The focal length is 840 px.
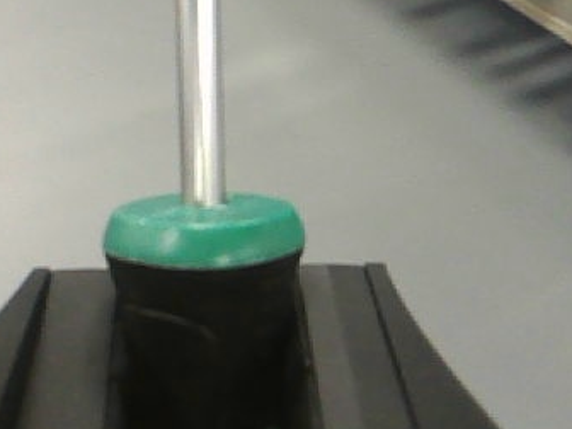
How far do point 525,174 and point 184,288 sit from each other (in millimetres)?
1710

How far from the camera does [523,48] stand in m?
2.039

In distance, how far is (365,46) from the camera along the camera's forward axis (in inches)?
77.89

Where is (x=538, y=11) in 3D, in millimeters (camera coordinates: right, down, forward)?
(469, -380, 1588)

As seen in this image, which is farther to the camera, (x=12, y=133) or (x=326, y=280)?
(x=12, y=133)

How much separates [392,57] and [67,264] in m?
0.939

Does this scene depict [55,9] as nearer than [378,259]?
No

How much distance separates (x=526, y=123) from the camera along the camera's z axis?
184.7 centimetres

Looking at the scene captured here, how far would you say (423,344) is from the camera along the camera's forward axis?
102mm

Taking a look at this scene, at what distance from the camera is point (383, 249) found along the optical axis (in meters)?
1.551

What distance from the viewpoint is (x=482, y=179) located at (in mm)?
1712

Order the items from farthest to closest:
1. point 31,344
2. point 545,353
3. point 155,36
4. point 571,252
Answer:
point 155,36, point 571,252, point 545,353, point 31,344

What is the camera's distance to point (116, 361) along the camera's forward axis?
9.7cm

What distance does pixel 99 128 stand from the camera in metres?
1.652

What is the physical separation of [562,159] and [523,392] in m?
0.582

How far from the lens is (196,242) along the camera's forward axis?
4.03 inches

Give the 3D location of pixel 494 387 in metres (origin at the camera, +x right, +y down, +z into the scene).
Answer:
(0.318, 0.262, 1.387)

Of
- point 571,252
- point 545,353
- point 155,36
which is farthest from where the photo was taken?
point 155,36

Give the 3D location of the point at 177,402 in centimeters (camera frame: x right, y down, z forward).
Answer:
(-1.3, 2.3, 10.5)

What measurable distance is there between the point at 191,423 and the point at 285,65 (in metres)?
1.818

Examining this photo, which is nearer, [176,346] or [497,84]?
[176,346]

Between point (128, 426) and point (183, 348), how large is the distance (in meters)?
0.011
